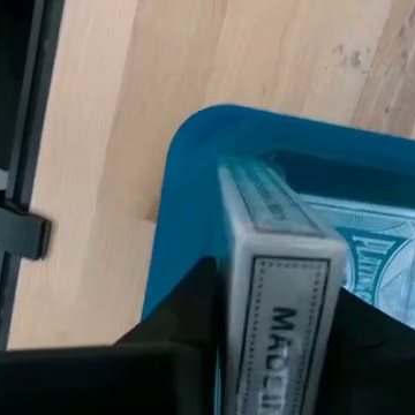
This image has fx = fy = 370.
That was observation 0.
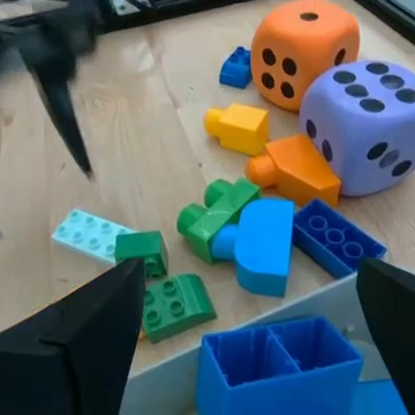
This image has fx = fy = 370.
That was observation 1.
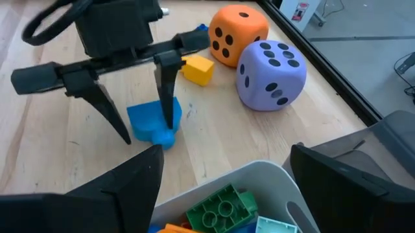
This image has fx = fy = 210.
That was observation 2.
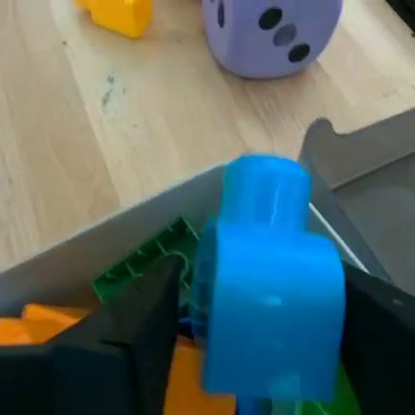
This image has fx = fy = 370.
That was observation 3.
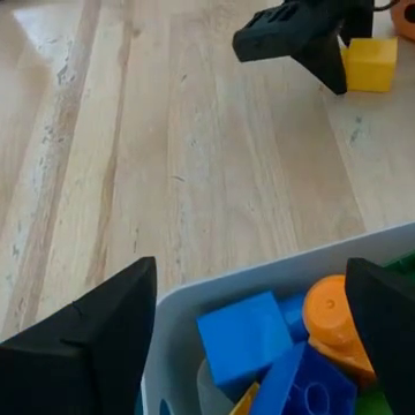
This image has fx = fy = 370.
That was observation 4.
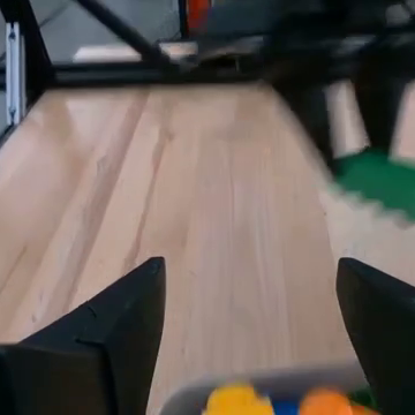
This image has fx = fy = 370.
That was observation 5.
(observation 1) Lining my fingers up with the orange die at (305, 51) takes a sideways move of 6.6 cm right.
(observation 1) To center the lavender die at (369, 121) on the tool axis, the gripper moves 9.2 cm right and 2.3 cm up.
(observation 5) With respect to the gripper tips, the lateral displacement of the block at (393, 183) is 9.6 cm right.
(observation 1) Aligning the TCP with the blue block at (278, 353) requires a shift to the right.
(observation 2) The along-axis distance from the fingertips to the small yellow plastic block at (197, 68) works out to 22.9 cm.
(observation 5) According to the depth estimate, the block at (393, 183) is 22.7 cm from the camera.
